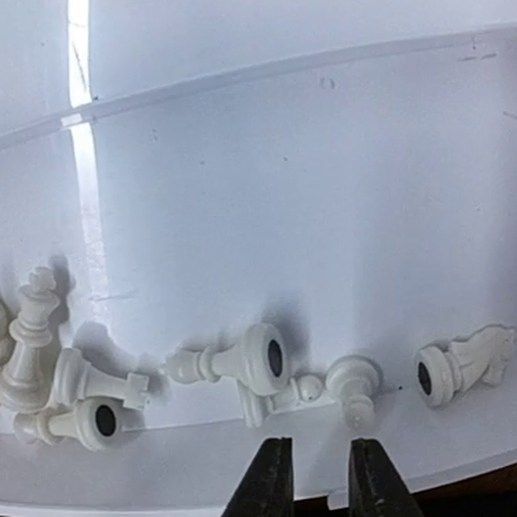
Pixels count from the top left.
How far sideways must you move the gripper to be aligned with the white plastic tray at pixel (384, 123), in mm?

Best guess: 16 millimetres to the right.

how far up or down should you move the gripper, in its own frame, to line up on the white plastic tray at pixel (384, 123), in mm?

Go 61 millimetres up.

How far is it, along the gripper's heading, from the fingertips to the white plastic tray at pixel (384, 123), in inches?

It's 2.1 inches.

